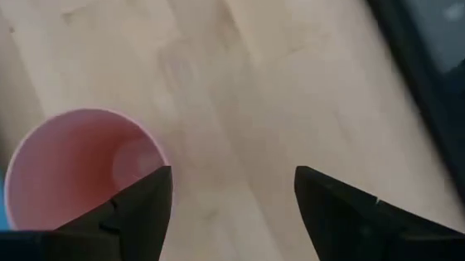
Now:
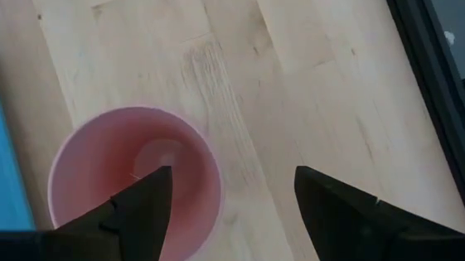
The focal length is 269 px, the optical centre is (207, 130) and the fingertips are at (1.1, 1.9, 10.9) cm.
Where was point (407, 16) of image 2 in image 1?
[381, 2]
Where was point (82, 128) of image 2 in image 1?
[37, 131]
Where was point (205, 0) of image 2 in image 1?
out of view
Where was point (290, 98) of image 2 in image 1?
[264, 91]
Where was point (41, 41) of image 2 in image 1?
[15, 52]
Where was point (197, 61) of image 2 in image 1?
[168, 61]
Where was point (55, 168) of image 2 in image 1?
[11, 170]
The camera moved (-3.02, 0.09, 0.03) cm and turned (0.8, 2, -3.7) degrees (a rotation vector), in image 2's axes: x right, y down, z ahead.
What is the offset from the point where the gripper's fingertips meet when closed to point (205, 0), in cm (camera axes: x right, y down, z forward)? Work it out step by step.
Match in image 1: out of view, so can't triangulate
Depth: about 23.7 cm
Right of the camera: about -0.1 cm
Down from the camera: about -11.6 cm
From the fingertips = (right, down, depth) - fingertips = (-0.1, -11.6, 23.7) - (1.1, 1.9, 10.9) = (-1.2, -13.5, 12.8) cm
Between the fingers? no
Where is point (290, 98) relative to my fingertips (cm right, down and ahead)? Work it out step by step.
Match in image 1: (264, 91)
Lens distortion: small
Without the rotation = (264, 91) rotated by (-0.8, -2, 3.7) degrees = (256, 99)
Parallax in x = 256 - 290 = -34 px
Pixels from centre = 256 - 207 = 49 px
Depth = (focal length * move right - pixels from centre * move ahead) / parallax = (269 * (-3.02) - 49 * 0.03) / (-34) = (-812.38 - 1.47) / (-34) = -813.85 / (-34) = 23.9 cm
Right of the camera = (x - centre x) * depth / focal length = (290 - 207) * 23.9 / 269 = 7.4 cm
Down from the camera = (y - centre y) * depth / focal length = (98 - 130) * 23.9 / 269 = -2.8 cm
From the fingertips = (right, down, depth) - fingertips = (7.4, -2.8, 23.9) - (1.1, 1.9, 10.9) = (6.3, -4.7, 13.0) cm
Between the fingers? no
